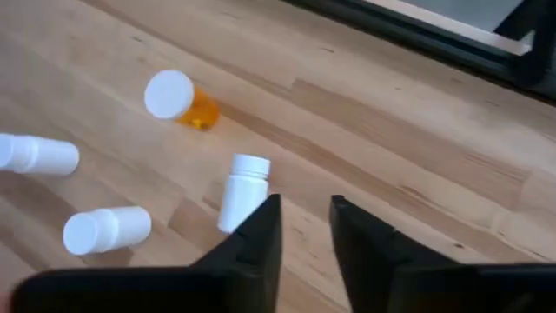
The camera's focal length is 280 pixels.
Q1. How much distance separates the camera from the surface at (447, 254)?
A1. Approx. 242 mm

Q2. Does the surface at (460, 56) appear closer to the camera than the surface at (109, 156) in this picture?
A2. Yep

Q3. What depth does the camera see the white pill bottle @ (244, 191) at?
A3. Approx. 253 mm

